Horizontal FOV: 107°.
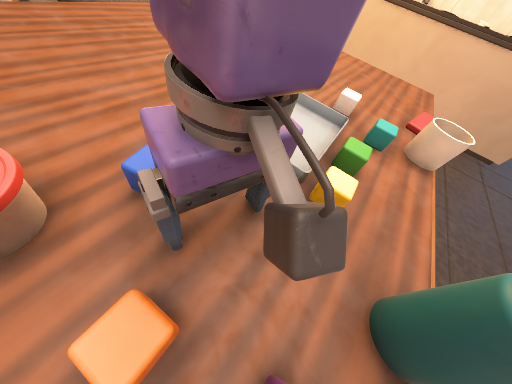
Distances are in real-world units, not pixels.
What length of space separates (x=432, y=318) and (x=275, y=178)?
6.68 inches

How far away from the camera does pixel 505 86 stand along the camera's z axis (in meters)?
1.817

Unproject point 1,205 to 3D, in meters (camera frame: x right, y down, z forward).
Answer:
(-0.181, 0.010, 0.135)

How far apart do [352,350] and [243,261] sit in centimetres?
13.0

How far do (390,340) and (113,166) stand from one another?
34.5cm

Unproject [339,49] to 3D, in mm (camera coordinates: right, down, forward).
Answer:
(34, -59, 78)

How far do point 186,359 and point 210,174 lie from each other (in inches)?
5.91

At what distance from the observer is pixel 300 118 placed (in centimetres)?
40.2

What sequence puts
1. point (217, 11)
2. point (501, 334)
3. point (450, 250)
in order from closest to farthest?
point (217, 11) → point (501, 334) → point (450, 250)

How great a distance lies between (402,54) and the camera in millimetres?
2074

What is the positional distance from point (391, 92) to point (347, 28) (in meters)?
0.764

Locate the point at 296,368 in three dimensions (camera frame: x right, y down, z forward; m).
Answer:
(0.034, 0.150, 0.162)

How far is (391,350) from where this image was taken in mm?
166

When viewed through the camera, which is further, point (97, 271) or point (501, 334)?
point (97, 271)

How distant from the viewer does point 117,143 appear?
260 millimetres

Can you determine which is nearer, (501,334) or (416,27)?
(501,334)

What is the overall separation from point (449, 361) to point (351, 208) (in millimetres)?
182

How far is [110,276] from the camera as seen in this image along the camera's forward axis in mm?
171

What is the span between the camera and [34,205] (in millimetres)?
169

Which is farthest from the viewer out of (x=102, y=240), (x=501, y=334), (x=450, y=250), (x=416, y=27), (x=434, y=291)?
(x=416, y=27)

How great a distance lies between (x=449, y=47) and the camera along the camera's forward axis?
1867 mm

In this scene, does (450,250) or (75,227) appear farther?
(450,250)

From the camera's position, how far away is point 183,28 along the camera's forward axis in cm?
6.7
